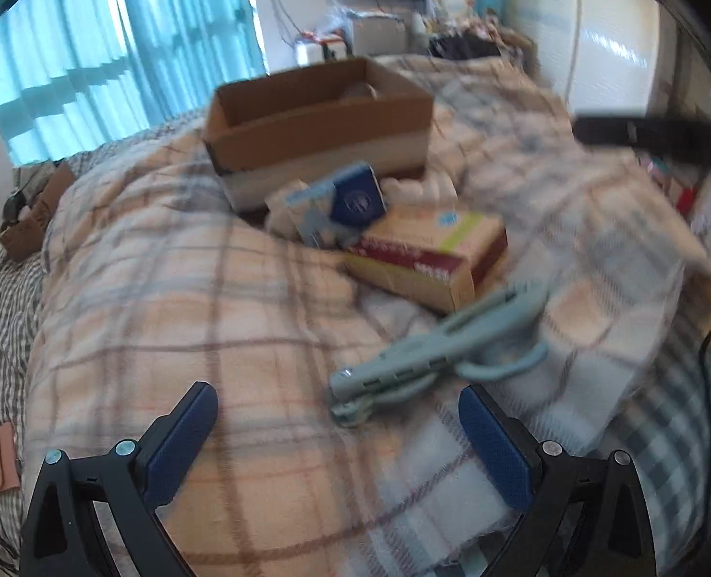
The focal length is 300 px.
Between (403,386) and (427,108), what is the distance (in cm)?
25.5

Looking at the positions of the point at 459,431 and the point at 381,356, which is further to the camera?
the point at 381,356

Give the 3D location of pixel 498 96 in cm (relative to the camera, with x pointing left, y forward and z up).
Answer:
(-22.9, 35.4, 30.3)

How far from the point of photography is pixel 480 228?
0.185 m

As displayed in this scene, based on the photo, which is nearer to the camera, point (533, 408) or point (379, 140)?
point (533, 408)

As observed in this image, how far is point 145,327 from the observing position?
11.9 cm

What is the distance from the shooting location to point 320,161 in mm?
252

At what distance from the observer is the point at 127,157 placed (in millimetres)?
357

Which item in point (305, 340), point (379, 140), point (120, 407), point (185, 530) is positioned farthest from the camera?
point (379, 140)

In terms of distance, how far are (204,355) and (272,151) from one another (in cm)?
18.3

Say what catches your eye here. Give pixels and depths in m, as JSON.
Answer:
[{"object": "cardboard box", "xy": [319, 127], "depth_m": 0.226}]

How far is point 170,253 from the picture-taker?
0.578 feet

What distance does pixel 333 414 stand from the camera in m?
0.119

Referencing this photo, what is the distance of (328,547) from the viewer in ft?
0.244

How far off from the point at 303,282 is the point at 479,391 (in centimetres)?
13.7

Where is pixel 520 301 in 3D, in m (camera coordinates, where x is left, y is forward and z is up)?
(-0.077, 0.122, -0.005)

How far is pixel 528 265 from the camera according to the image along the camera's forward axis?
0.166m

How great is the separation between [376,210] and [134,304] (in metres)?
0.191
